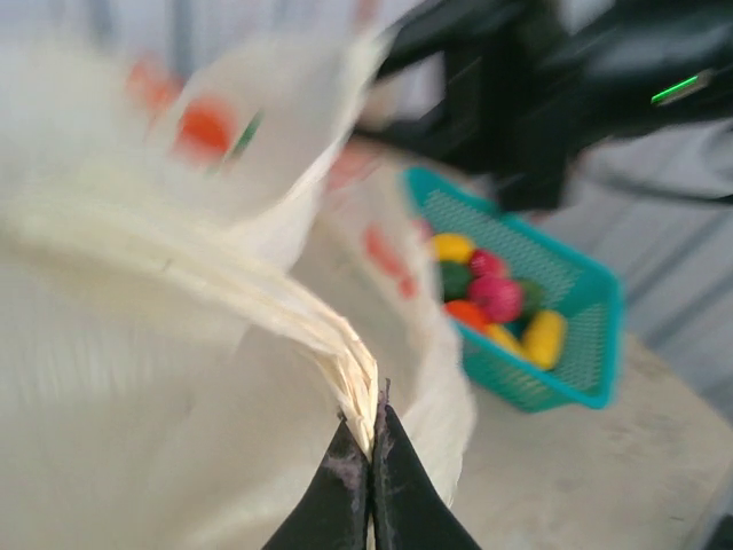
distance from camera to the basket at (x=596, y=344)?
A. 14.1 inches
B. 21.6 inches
B.
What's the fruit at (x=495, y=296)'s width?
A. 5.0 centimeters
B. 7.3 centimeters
B.
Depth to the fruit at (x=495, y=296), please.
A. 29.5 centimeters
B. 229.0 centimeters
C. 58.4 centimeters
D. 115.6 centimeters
C.
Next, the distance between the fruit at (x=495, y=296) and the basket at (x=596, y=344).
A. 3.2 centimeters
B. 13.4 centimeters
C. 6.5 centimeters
B.
